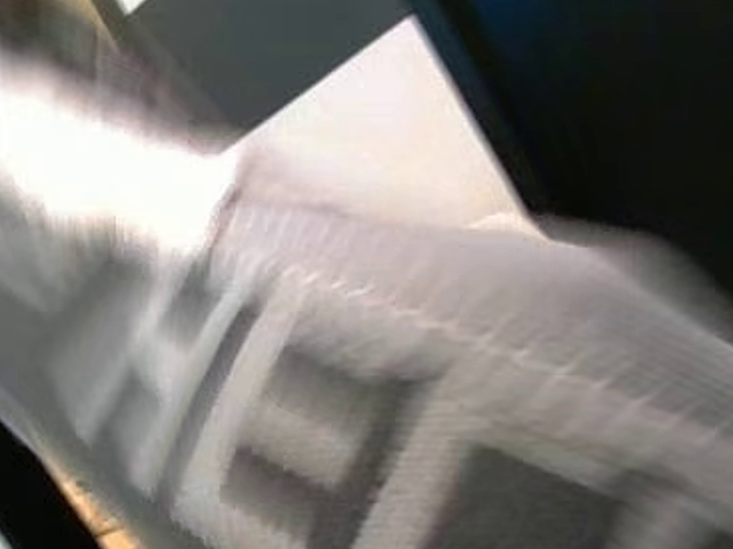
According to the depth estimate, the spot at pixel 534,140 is 100.5 centimetres from the camera.
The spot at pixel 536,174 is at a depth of 99.8 centimetres.
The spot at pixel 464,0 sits 100.1 centimetres from the camera.
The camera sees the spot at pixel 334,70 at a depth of 103.2 centimetres.
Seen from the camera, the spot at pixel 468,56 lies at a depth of 98.7 centimetres.
